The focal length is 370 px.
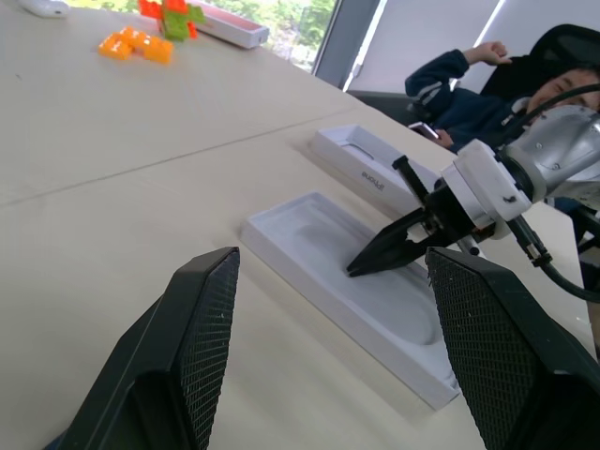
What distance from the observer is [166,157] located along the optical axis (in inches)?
12.50

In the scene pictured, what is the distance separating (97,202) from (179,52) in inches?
14.38

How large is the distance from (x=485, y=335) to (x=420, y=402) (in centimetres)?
16.7

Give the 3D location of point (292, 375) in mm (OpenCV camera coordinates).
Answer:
(-5, 81, 201)

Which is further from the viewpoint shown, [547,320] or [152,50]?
[152,50]

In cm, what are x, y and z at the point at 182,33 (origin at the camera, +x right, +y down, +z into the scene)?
(-17.6, -29.0, 54.7)

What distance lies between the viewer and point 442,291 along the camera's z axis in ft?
0.317

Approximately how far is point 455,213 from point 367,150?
245 millimetres

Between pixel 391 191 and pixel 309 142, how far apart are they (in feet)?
0.409

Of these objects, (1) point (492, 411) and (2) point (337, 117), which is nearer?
(1) point (492, 411)

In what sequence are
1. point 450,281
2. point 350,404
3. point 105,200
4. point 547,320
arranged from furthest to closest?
point 105,200
point 350,404
point 450,281
point 547,320

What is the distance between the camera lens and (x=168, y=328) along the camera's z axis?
0.065 metres

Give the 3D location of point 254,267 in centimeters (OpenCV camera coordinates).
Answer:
(-3.1, 2.8, 25.3)

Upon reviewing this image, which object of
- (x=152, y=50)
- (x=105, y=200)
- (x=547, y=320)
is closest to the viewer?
(x=547, y=320)

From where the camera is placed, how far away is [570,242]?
510 mm

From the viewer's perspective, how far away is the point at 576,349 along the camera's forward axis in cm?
6.1

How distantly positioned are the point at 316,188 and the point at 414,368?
0.200m

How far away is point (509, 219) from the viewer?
23.8 centimetres

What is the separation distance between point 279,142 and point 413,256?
0.722ft

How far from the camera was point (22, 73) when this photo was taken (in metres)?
0.342

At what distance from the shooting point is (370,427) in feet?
0.632

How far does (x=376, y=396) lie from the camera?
20.9 cm

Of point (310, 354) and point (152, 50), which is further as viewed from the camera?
point (152, 50)
